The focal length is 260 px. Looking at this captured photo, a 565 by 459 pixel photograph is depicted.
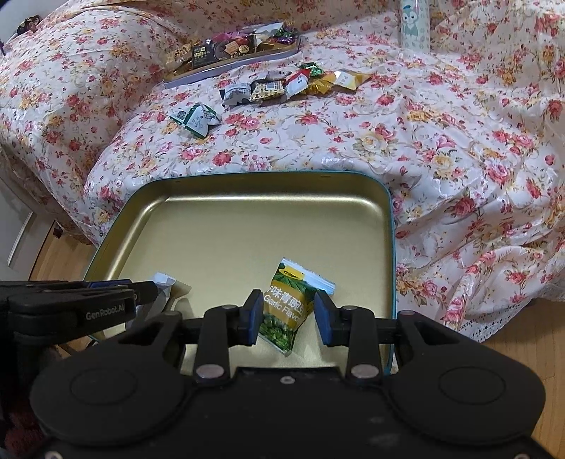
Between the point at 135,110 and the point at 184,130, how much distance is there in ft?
0.803

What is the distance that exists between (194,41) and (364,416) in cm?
79.2

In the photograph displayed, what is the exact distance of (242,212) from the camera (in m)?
0.286

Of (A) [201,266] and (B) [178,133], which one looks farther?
(B) [178,133]

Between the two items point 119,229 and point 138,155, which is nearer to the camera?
point 119,229

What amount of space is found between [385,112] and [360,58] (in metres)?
0.202

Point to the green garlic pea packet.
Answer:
(282, 307)

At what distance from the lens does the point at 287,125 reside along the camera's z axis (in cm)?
31.5

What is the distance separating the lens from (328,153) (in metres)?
0.255

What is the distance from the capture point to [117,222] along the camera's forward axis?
0.282 metres

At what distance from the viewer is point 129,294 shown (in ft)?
0.457

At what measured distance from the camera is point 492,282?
0.237 metres

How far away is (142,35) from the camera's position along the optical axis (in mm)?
431

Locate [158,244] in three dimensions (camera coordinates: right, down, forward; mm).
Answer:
(-156, 15, 286)

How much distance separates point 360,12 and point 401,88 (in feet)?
1.130

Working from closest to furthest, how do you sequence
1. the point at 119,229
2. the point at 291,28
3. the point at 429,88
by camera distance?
the point at 119,229 → the point at 429,88 → the point at 291,28

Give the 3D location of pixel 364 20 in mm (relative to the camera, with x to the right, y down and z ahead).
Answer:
(177, -499, 456)

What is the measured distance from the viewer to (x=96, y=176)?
1.150ft

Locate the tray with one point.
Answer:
[268, 174]
